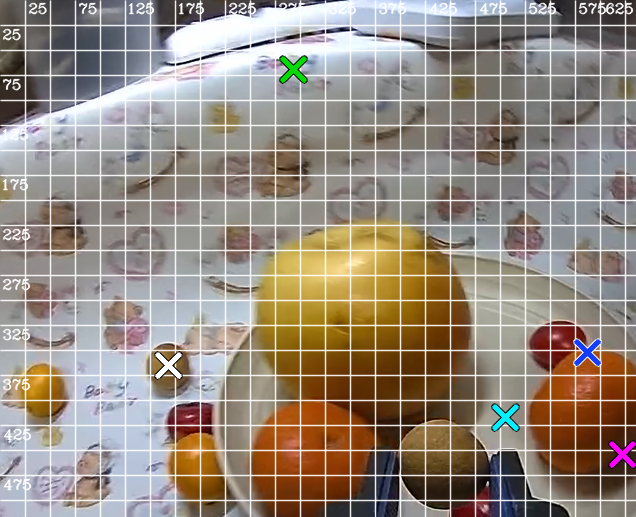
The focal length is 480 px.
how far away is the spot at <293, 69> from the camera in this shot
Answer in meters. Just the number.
0.238
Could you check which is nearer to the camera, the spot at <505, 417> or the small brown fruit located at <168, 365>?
spot at <505, 417>
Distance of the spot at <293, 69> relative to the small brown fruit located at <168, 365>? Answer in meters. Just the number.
0.162
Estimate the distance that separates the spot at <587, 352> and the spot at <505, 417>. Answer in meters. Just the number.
0.052
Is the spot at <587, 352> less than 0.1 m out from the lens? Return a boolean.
False
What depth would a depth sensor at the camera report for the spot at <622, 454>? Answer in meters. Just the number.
0.155
